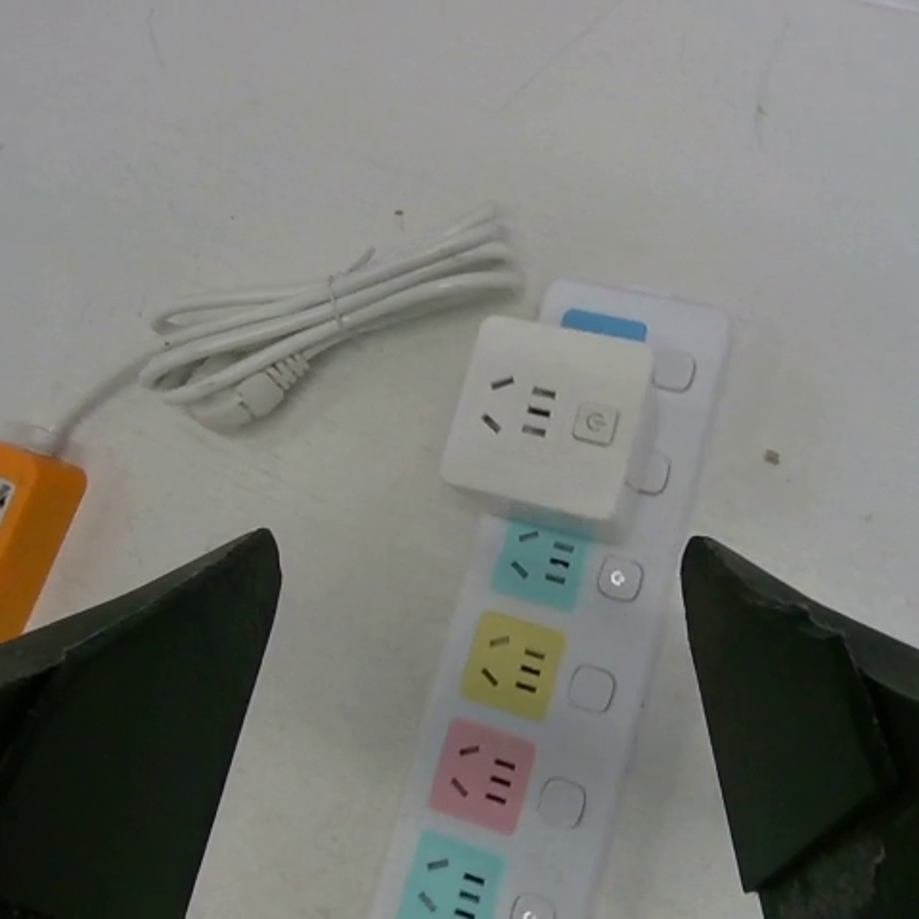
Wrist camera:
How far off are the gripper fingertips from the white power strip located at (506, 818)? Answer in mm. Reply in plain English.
From the end effector fingertips to the white power strip located at (506, 818) it is 167 mm.
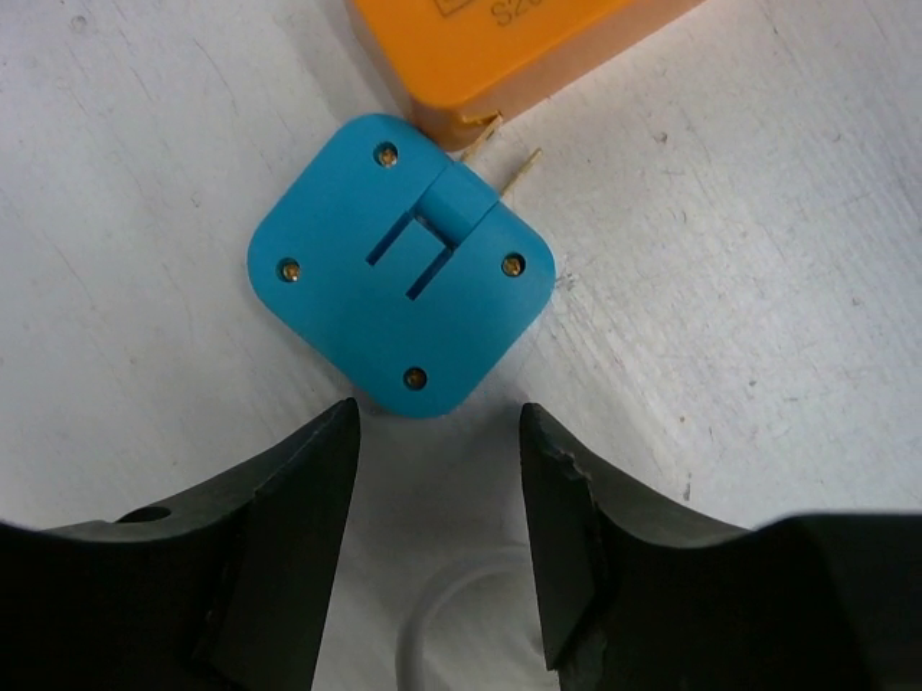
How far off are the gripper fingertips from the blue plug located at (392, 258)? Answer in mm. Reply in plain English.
From the end effector fingertips to the blue plug located at (392, 258) it is 43 mm.
